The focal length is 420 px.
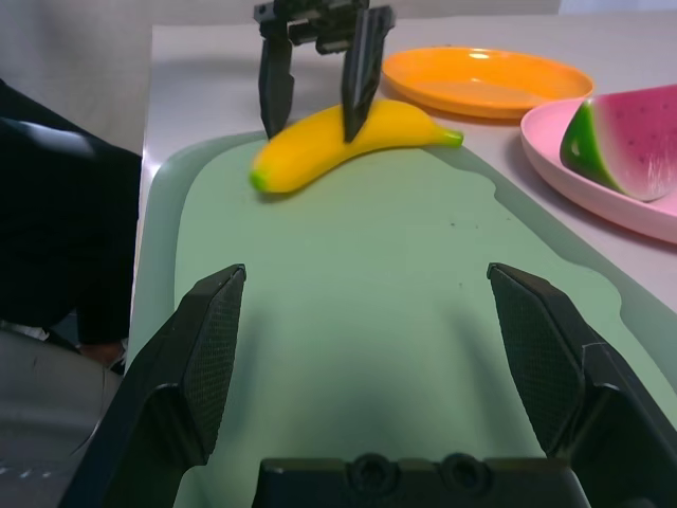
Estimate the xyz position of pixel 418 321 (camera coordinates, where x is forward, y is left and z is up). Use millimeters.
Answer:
(168, -34, -27)

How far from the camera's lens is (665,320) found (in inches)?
6.66

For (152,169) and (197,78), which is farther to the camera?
(197,78)

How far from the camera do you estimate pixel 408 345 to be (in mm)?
159

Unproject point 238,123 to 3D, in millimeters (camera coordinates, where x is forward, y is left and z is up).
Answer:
(325, 74, 102)

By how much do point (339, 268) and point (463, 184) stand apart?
0.352ft

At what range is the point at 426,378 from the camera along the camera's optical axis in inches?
5.83

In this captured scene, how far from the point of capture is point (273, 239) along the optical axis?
20.8 cm

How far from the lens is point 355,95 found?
0.243 m

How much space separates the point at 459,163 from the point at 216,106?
210 millimetres

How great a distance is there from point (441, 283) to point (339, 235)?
0.185 feet

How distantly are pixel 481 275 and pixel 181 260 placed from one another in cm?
13.8

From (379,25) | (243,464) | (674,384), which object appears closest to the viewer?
(243,464)

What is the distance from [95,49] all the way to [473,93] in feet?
2.889

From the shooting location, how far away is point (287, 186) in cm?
23.0

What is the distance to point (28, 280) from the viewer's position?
482 mm

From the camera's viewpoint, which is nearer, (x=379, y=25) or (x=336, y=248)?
(x=336, y=248)

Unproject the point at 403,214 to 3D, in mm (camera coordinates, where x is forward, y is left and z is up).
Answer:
(225, -38, 21)

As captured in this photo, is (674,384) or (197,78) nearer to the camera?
(674,384)

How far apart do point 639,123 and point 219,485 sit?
0.253 m

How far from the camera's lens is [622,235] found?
219 millimetres

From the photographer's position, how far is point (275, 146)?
0.772 feet

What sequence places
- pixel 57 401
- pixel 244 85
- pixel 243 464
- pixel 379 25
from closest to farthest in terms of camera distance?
pixel 243 464 → pixel 379 25 → pixel 57 401 → pixel 244 85
